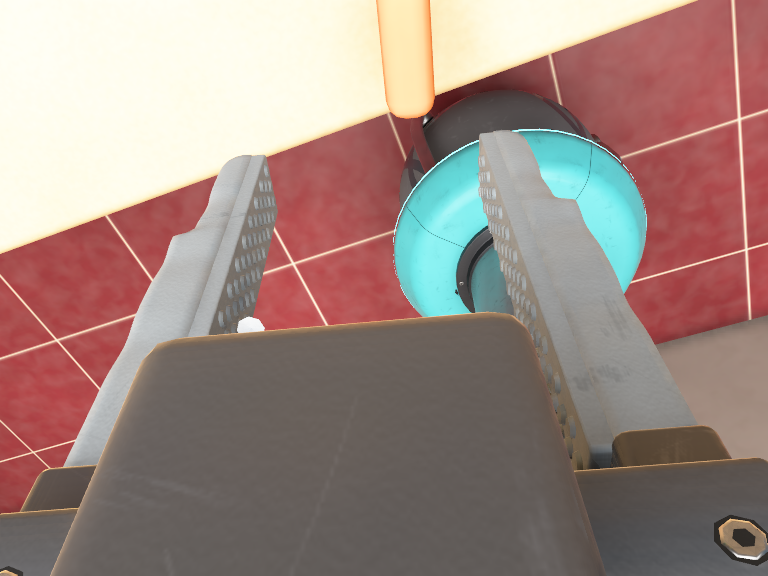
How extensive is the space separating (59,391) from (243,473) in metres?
1.748

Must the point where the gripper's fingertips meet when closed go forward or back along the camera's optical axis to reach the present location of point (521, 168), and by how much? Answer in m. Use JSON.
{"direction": "back", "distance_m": 0.025}

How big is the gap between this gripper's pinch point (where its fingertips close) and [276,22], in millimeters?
256

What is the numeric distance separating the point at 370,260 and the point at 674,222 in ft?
2.049

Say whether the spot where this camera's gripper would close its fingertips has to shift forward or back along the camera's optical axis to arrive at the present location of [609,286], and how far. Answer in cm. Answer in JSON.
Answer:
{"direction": "back", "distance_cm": 6.2}

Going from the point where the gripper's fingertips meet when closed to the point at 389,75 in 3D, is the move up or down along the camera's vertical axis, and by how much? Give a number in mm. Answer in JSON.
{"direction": "up", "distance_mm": 78}

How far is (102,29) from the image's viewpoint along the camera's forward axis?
38.2 cm

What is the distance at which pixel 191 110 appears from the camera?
411 millimetres

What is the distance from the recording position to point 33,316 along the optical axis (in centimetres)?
144.7

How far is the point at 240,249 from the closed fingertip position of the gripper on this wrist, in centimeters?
5.0

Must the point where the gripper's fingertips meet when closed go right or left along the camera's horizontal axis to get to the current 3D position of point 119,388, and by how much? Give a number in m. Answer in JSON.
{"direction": "left", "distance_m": 0.037}

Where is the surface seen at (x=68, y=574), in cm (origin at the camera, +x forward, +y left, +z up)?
(3.6, 1.8, -1.6)

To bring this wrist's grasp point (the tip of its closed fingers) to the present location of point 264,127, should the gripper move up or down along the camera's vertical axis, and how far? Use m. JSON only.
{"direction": "up", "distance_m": 0.074}

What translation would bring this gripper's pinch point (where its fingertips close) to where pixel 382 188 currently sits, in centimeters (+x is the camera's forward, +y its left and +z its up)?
(109.9, 0.1, 16.5)

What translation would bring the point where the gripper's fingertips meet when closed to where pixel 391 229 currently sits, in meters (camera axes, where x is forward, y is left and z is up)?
(1.153, -0.018, 0.090)

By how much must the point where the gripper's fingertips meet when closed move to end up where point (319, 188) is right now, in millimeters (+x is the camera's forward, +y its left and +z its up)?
(1098, 124, 165)

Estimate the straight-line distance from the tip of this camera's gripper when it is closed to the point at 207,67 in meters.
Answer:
0.274

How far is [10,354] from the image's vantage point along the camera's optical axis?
1.512 m

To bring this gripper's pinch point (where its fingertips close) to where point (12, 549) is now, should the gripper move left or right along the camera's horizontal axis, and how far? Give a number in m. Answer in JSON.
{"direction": "left", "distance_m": 0.034}

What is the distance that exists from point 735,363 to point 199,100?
1337 millimetres
